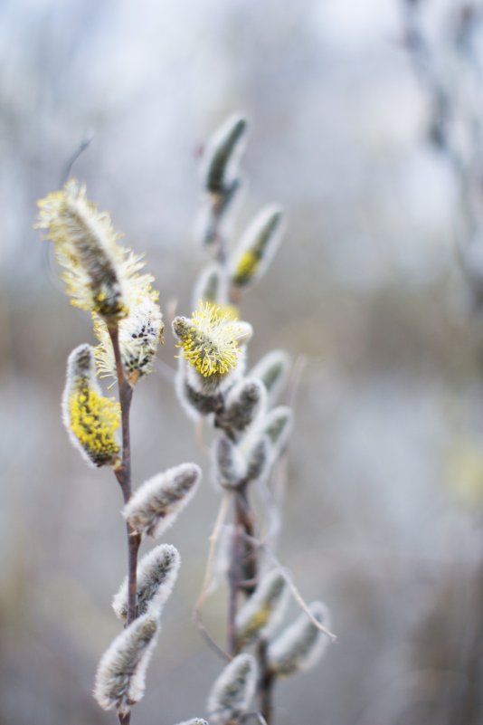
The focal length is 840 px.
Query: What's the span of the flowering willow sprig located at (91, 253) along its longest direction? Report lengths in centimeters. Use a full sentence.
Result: The overall length of the flowering willow sprig located at (91, 253) works out to 3.7 centimeters.
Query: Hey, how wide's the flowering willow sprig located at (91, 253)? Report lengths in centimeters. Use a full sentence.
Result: The real width of the flowering willow sprig located at (91, 253) is roughly 1.7 centimeters.
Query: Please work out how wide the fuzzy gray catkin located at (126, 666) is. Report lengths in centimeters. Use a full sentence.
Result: For the fuzzy gray catkin located at (126, 666), the width is 1.2 centimeters.
